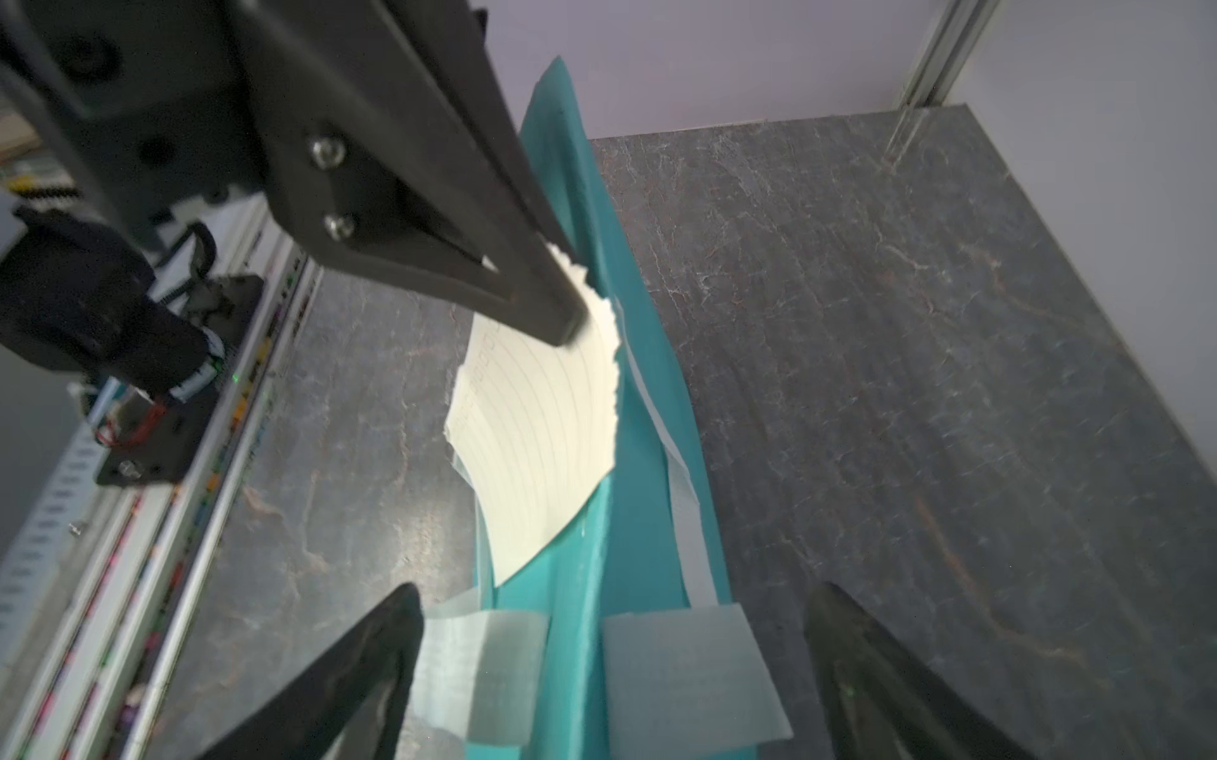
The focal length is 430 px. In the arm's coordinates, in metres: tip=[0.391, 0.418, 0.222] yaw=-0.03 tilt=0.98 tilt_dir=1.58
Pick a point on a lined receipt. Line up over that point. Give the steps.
Lined receipt: pixel (530, 425)
Spot straight below the gripper: (614, 613)
Gap right in the picture ≈ -0.026 m
Gap up in the picture ≈ 0.047 m
Picture right, in the arm's axes = (cos(yaw), sin(yaw)) = (cos(-0.03), sin(-0.03)) = (1.000, -0.030)
Picture up, in the arm's axes = (-sin(yaw), cos(yaw)) = (0.030, 1.000)
Move = gap right × picture right + gap up × picture up = -0.026 × (1.000, -0.030) + 0.047 × (0.030, 1.000) = (-0.025, 0.048) m
Target = tip + move = (0.391, 0.418) + (-0.025, 0.048) = (0.366, 0.466) m
Length of the move = √((-0.025)² + 0.048²) = 0.054 m
Lined up before moving (within 0.02 m)? 0.054 ≥ 0.02, so no
